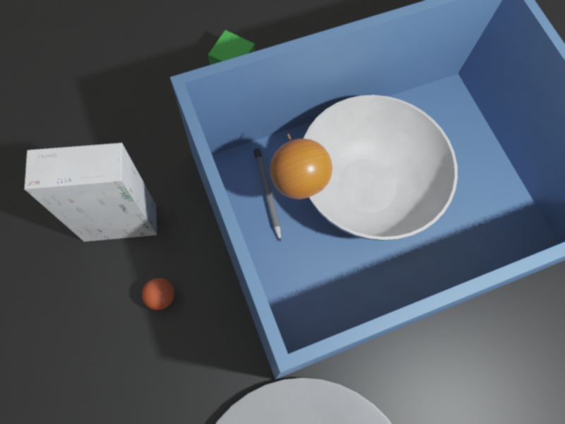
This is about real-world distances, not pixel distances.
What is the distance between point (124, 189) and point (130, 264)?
0.507ft

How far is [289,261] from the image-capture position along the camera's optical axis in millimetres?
616

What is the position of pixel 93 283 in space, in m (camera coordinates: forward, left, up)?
(0.601, 0.223, -0.085)

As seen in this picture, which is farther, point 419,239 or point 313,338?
point 419,239

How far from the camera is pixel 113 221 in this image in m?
0.56

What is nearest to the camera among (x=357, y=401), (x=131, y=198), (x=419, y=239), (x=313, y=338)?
(x=131, y=198)

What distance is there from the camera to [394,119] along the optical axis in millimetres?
643

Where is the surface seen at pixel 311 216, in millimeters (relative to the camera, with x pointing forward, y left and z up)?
(637, -36, -6)

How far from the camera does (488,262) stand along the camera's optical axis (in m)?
0.63

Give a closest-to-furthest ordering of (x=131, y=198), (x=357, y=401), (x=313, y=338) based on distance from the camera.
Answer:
(x=131, y=198)
(x=357, y=401)
(x=313, y=338)

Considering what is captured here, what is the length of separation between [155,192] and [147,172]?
0.03m

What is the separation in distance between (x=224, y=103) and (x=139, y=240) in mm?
199

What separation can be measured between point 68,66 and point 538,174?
636 mm

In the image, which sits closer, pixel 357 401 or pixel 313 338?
pixel 357 401

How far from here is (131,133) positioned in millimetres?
671

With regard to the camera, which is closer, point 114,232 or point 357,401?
point 357,401

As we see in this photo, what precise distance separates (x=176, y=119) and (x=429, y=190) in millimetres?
341

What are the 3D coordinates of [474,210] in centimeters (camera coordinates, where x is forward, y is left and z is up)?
(64.9, -24.5, 0.2)

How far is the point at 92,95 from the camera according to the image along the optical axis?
2.259 ft

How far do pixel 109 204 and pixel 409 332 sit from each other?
366 mm

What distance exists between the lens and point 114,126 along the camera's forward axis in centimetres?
67.4

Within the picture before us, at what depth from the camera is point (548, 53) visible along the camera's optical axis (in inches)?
21.56

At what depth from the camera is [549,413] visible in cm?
57.1
